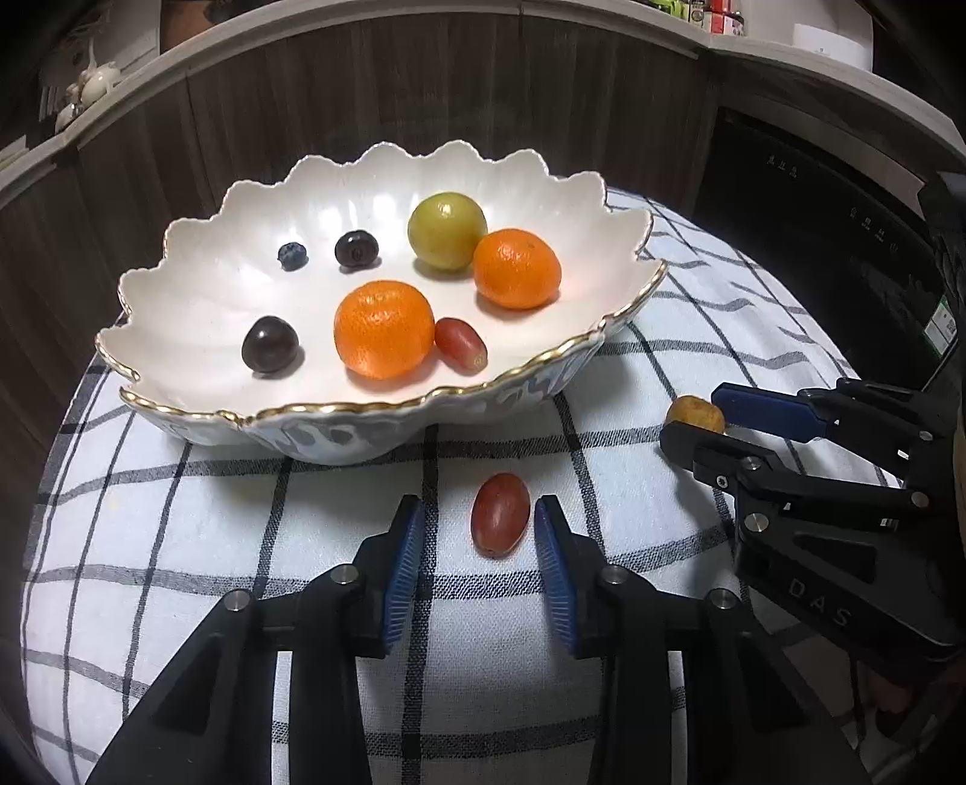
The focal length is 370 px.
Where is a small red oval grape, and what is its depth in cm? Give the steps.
Position in the image: (500, 514)
Opposite edges: (490, 558), (510, 473)
Size in the image = √((510 - 490)² + (558 - 473)²) = 87 px
Physical size ≈ 3.0 cm
Depth = focal length × physical size / size in the image = 370 × 3.0 / 87 = 12.8 cm
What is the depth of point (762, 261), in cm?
47.9
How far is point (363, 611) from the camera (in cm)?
7.0
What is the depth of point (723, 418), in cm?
13.4
